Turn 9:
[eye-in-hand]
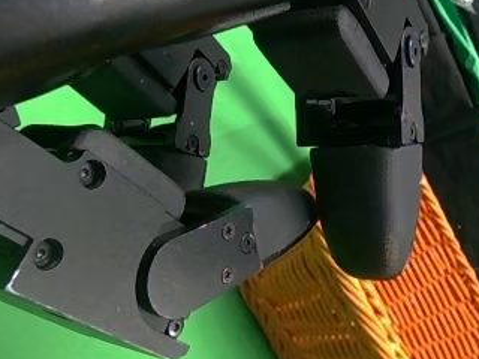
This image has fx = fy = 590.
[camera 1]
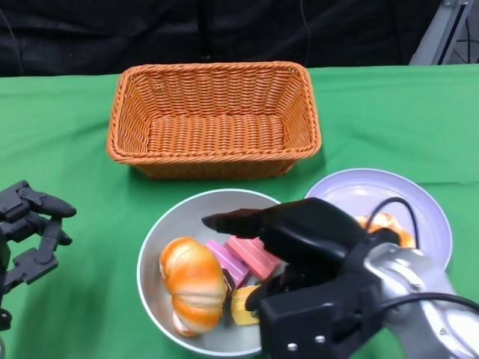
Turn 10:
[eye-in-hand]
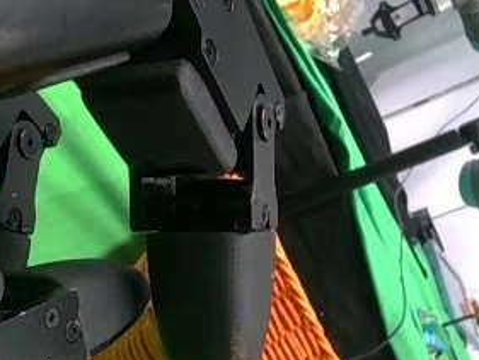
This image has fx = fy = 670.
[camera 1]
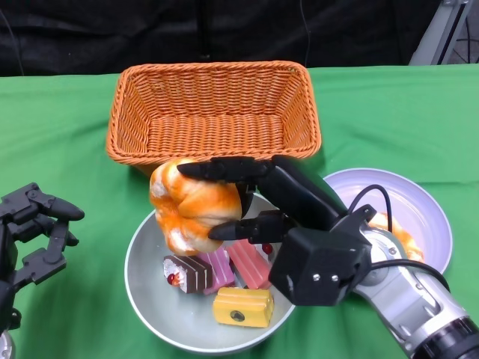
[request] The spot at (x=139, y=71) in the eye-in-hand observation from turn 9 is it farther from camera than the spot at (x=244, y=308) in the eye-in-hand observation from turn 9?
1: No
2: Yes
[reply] 1
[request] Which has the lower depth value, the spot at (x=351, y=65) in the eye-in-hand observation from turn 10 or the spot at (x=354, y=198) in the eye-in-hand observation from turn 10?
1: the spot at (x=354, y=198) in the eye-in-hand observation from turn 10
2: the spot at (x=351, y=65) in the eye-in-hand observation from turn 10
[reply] 1
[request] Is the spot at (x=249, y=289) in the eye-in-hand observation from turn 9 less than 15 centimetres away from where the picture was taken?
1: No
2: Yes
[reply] 1
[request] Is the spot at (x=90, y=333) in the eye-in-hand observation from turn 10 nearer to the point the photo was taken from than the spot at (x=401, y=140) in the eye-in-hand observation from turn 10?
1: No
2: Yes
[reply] 2
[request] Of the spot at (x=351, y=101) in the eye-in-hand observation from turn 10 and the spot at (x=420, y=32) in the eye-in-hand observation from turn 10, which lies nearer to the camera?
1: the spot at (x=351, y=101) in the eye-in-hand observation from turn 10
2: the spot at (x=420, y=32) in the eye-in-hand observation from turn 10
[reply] 1
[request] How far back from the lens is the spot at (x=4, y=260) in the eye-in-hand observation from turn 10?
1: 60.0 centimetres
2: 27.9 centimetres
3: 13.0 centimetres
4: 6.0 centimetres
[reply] 3
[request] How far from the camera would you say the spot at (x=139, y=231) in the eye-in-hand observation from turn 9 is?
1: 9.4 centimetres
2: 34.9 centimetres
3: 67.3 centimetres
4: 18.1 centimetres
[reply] 1
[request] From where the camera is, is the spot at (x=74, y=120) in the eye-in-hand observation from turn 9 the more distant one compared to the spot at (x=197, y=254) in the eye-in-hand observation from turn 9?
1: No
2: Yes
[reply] 2
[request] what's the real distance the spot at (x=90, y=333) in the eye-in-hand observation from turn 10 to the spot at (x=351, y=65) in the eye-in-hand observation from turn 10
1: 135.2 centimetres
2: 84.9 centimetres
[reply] 1
